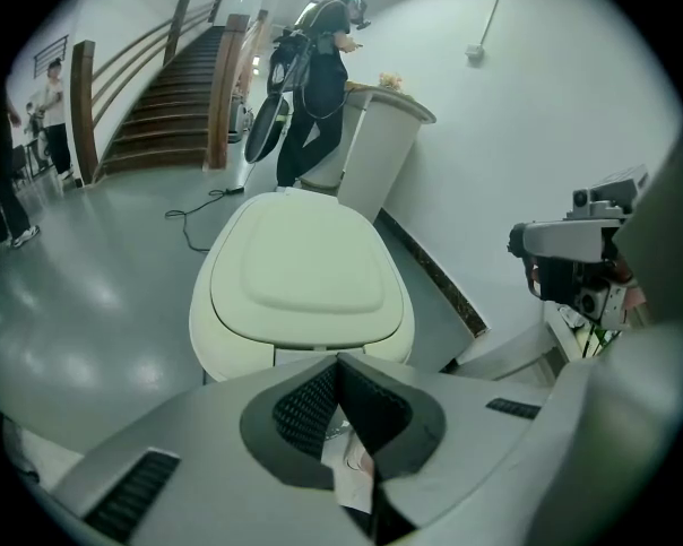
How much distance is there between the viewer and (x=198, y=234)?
0.657 m

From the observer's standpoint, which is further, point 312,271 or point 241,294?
point 312,271

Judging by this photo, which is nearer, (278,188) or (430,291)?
(430,291)

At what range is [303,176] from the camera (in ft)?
4.487

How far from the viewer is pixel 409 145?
2.426 feet

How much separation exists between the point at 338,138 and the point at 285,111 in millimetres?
392

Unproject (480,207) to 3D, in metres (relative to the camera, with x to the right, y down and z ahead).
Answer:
(0.713, -0.331, 0.705)

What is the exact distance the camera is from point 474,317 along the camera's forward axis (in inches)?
30.98

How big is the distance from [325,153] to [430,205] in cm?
79.1

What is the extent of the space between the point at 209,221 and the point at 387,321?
99.0 cm

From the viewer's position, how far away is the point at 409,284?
92.1 cm

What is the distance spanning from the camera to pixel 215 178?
1051 mm

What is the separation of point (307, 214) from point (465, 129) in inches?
43.25

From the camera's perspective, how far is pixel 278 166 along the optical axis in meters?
1.048

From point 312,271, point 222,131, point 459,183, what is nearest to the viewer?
point 312,271

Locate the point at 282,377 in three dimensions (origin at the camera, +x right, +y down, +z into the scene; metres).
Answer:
(-0.029, 0.051, 0.074)

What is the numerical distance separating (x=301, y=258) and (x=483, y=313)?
39.97 inches

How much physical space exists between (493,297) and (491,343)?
9.03 inches

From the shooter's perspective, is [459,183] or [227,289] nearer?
[227,289]

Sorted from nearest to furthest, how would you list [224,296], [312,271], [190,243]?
[224,296], [312,271], [190,243]

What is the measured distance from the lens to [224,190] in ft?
3.160

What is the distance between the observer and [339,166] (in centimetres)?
128.6

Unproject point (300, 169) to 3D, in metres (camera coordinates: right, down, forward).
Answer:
(-0.297, -0.752, 1.094)
